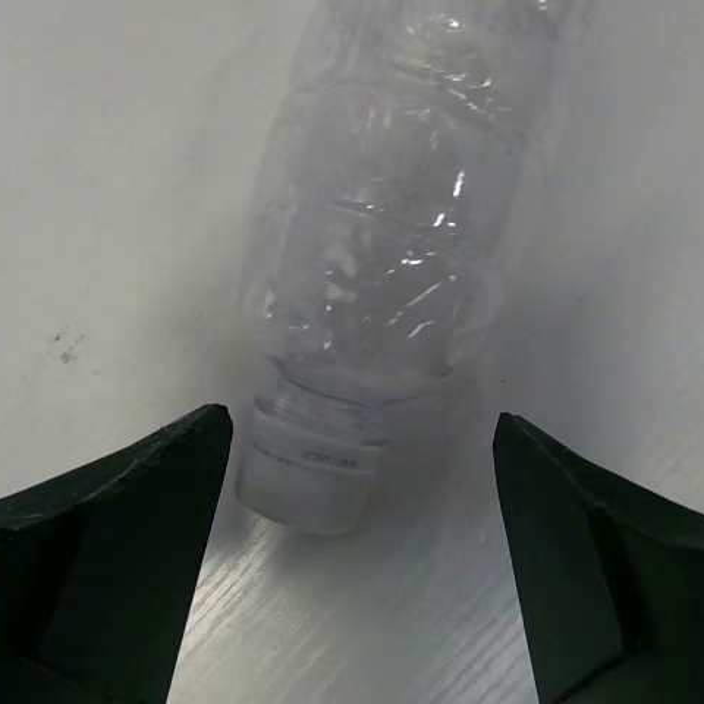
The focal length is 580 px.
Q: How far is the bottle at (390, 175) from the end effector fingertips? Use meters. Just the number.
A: 0.063
